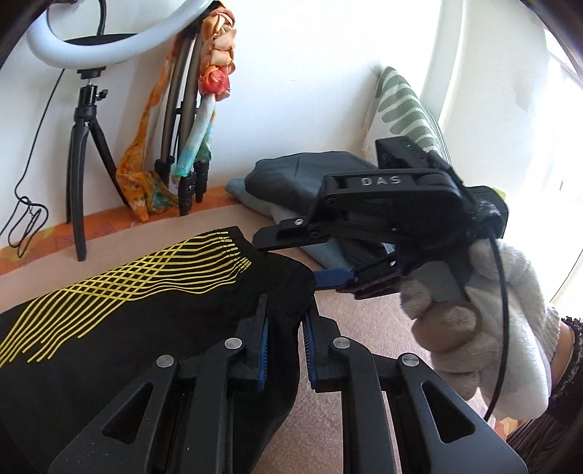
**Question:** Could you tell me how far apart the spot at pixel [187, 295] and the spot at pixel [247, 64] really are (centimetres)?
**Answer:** The distance is about 37.0 cm.

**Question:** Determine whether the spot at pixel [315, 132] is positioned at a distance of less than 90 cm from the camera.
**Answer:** Yes

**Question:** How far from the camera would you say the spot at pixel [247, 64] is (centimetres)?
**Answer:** About 29.2 cm from the camera.

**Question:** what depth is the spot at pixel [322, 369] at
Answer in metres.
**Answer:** About 0.068 m.

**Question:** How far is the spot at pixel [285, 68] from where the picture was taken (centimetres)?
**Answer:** It's roughly 34.1 cm from the lens.

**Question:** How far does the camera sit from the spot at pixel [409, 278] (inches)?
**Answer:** Looks like 4.9 in.

